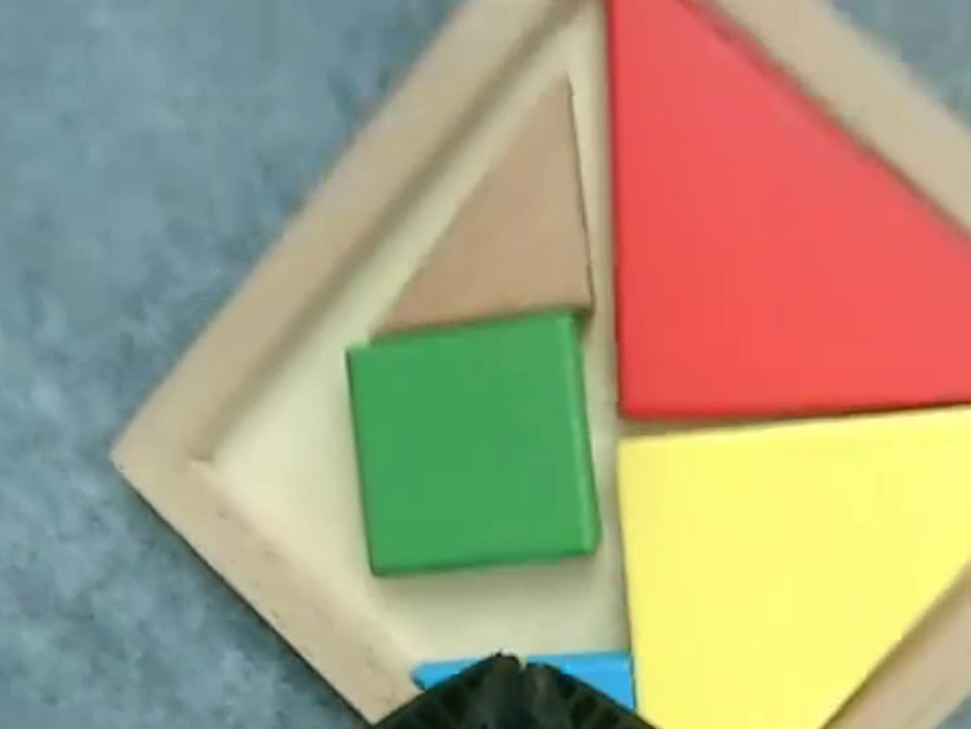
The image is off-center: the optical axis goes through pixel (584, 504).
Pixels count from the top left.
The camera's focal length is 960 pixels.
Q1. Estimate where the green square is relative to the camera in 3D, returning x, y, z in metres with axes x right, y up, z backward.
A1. (-0.017, 0.013, -0.140)

